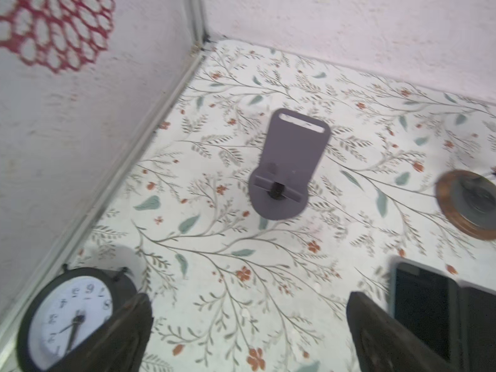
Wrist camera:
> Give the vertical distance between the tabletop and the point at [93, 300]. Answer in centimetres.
It's 3.5 cm up.
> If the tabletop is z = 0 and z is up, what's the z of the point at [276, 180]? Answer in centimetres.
Its height is 6.1 cm.
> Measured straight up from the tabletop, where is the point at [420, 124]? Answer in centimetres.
Its height is 0.0 cm.
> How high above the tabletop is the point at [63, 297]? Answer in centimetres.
Its height is 3.5 cm.
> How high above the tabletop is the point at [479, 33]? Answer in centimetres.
Its height is 7.0 cm.
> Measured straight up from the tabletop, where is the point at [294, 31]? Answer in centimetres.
Its height is 2.1 cm.
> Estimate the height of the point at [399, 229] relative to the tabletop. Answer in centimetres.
Its height is 0.0 cm.
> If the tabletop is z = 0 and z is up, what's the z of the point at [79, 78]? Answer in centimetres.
Its height is 7.2 cm.
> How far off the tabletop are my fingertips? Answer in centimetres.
The tips are 15.3 cm up.
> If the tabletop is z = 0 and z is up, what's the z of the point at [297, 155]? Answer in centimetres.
It's 8.7 cm up.
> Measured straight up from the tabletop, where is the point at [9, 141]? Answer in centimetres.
It's 7.8 cm up.
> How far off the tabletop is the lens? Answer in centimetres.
It's 26.0 cm up.
